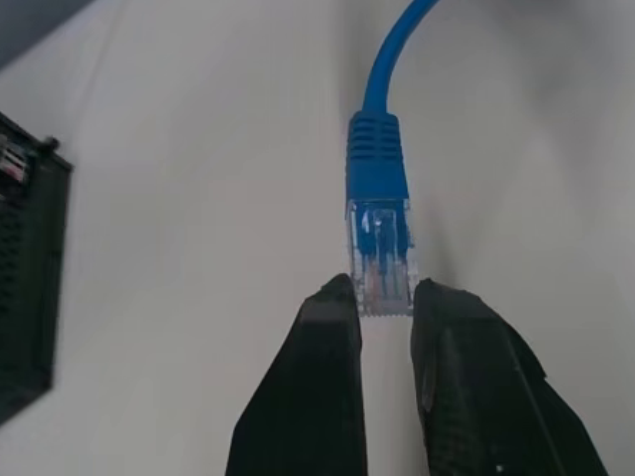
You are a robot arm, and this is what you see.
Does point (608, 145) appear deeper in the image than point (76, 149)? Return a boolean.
False

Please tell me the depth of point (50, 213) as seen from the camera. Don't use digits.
Three hundred twenty-nine millimetres.

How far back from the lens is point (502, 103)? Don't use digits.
One hundred ninety-five millimetres.

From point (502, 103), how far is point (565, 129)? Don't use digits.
Twenty-seven millimetres.

